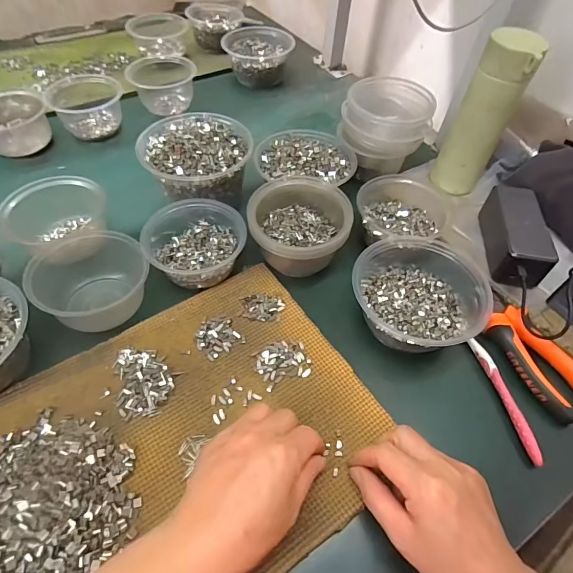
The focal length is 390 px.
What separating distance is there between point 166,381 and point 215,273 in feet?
0.414

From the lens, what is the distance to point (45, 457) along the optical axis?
1.043ft

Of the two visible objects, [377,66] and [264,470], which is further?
[377,66]

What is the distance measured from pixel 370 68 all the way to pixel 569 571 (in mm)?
863

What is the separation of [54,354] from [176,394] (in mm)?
154

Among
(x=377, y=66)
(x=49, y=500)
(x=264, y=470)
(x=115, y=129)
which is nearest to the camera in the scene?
(x=264, y=470)

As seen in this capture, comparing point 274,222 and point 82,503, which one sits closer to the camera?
point 82,503

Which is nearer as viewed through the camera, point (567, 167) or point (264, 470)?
point (264, 470)

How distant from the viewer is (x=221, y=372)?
38.3 centimetres

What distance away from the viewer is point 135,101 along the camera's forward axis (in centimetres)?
68.5

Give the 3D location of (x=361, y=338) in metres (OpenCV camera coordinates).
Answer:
(0.085, 0.059, 0.438)

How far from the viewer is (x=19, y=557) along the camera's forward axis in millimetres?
278

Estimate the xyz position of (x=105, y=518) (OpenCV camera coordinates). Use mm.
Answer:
(-141, 180, 301)

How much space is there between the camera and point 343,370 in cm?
38.7

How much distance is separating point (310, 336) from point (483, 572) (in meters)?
0.231

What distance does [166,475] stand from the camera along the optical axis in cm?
32.5

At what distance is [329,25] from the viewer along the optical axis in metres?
0.738

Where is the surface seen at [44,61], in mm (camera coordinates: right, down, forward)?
(-467, -434, 744)

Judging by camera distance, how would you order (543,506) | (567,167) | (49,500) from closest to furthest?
(49,500) → (543,506) → (567,167)

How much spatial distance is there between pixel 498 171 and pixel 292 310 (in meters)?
0.385

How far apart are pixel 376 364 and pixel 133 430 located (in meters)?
0.254

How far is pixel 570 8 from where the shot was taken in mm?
510

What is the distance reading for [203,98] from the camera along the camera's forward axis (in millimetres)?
703
